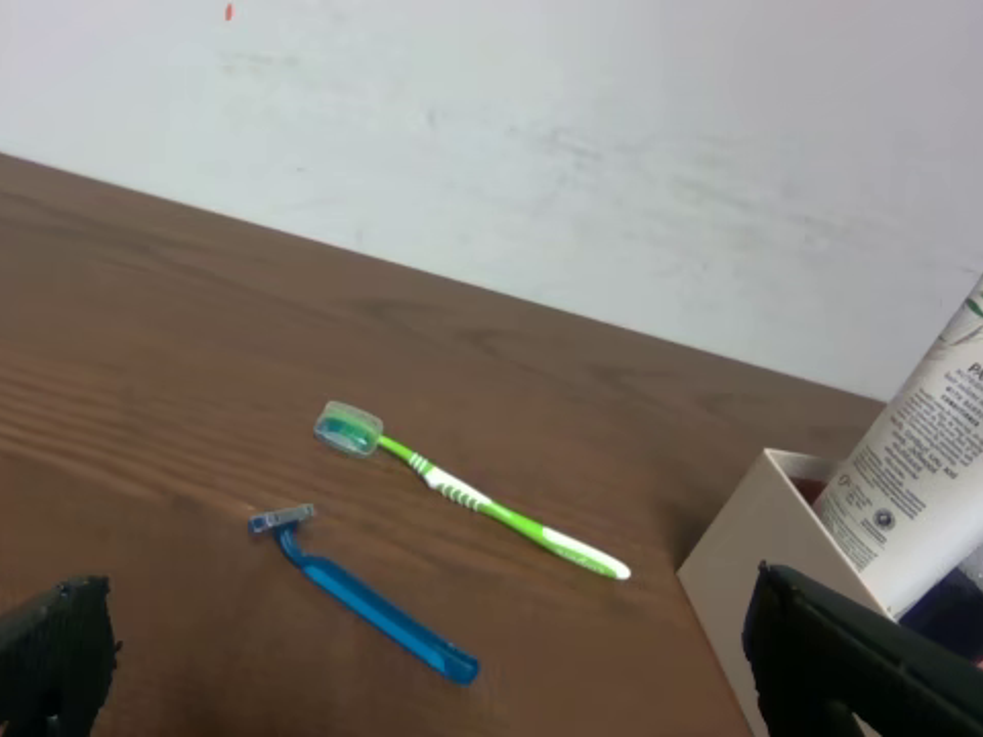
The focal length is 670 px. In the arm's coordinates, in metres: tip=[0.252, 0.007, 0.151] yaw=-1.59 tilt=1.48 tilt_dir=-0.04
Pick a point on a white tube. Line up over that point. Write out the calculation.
White tube: pixel (965, 443)
Going straight down, the gripper lands: below the picture
Error right in the picture ≈ 0.209 m
Error up in the picture ≈ 0.125 m
Picture right, in the arm's axes = (cos(yaw), sin(yaw)) = (cos(-1.59), sin(-1.59)) = (-0.019, -1.000)
Picture up, in the arm's axes = (-sin(yaw), cos(yaw)) = (1.000, -0.019)
Move = error right × picture right + error up × picture up = 0.209 × (-0.019, -1.000) + 0.125 × (1.000, -0.019) = (0.121, -0.211) m
New position = tip + move = (0.252, 0.007) + (0.121, -0.211) = (0.373, -0.204) m
Distance to move = √(0.121² + (-0.211)²) = 0.243 m
Lined up to begin with (within 0.02 m)? 0.243 ≥ 0.02, so no
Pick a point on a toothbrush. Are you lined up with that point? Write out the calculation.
Toothbrush: pixel (351, 428)
Going straight down, the gripper lands: below the picture
Error right in the picture ≈ 0.006 m
Error up in the picture ≈ 0.239 m
Picture right, in the arm's axes = (cos(yaw), sin(yaw)) = (cos(-1.59), sin(-1.59)) = (-0.019, -1.000)
Picture up, in the arm's axes = (-sin(yaw), cos(yaw)) = (1.000, -0.019)
Move = error right × picture right + error up × picture up = 0.006 × (-0.019, -1.000) + 0.239 × (1.000, -0.019) = (0.239, -0.011) m
New position = tip + move = (0.252, 0.007) + (0.239, -0.011) = (0.491, -0.004) m
Distance to move = √(0.239² + (-0.011)²) = 0.239 m
Lined up (within 0.02 m)? 0.239 ≥ 0.02, so no
